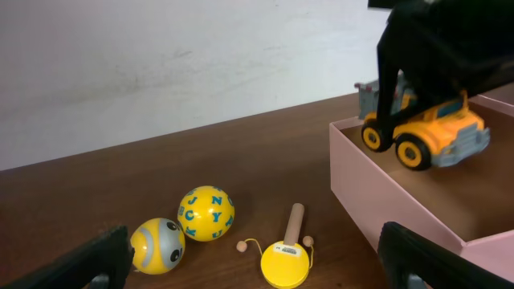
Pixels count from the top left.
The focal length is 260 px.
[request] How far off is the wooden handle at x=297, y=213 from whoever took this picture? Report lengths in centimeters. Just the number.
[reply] 31.2
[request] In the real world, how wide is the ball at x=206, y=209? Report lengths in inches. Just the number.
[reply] 2.4
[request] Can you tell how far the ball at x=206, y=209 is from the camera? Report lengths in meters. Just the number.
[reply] 0.281
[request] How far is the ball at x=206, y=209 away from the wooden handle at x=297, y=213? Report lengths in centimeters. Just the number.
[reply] 10.9
